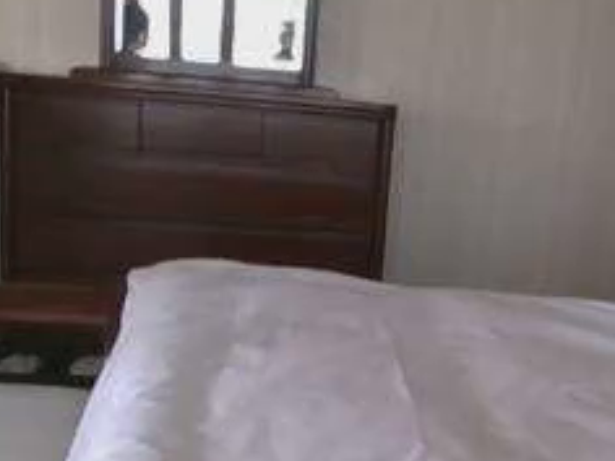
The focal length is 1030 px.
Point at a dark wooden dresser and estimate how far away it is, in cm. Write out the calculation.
Pixel: (123, 170)
Opposite edges: (3, 177), (389, 177)
Size in the image = 389 - 3 = 386 px
True size ≈ 114.1 cm
Depth = focal length × true size / size in the image = 1030 × 114.1 / 386 = 304.5 cm
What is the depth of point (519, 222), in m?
3.805
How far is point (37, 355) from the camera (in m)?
3.010
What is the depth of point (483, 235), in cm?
379.4
